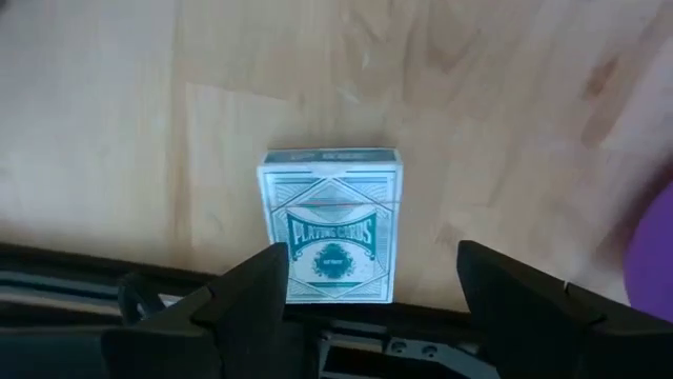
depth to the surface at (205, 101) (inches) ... 6
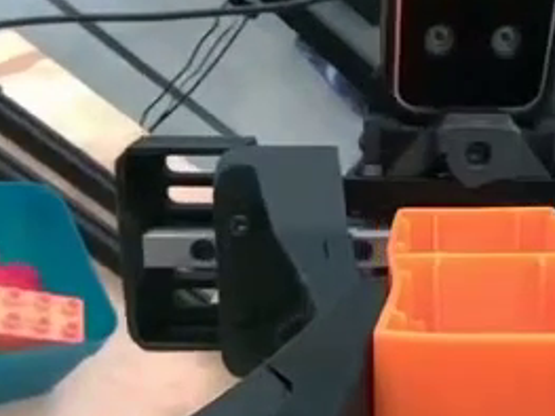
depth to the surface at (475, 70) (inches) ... 7
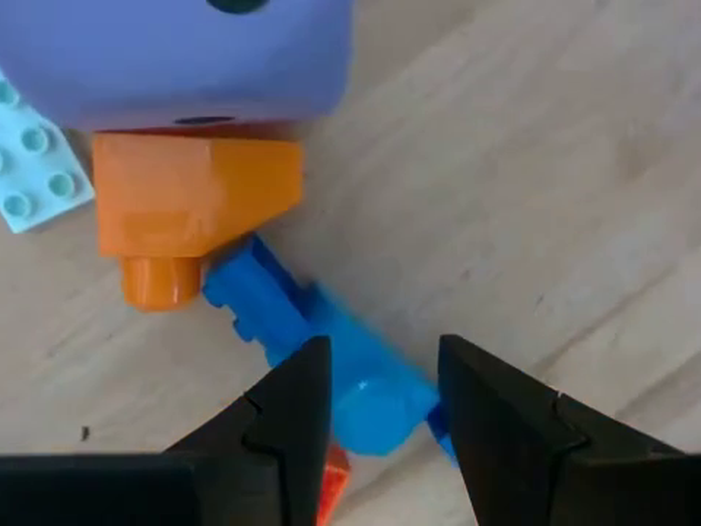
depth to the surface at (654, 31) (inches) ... 8
